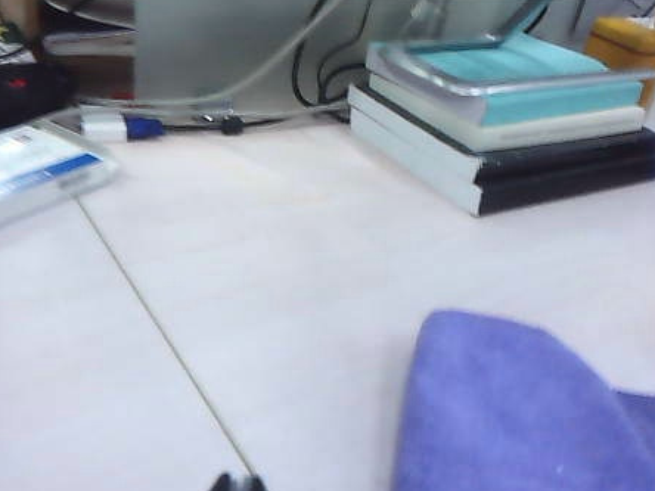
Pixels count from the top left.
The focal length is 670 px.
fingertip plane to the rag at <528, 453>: 7 inches
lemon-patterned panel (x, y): no lemon-patterned panel in this image
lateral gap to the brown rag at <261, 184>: can't see any brown rag
